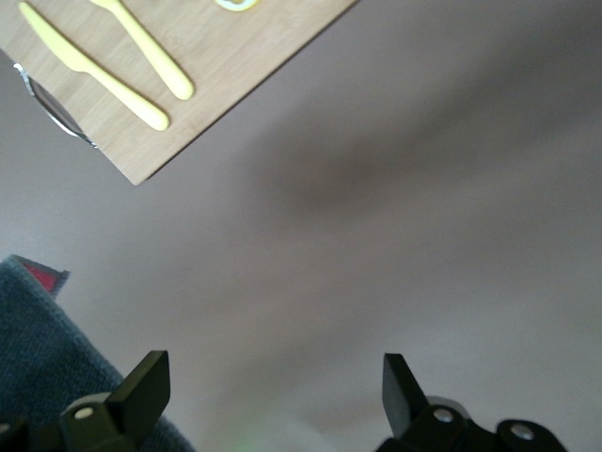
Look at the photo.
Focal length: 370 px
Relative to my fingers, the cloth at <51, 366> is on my left.
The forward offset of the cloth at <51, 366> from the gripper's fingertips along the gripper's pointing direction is 3 cm.
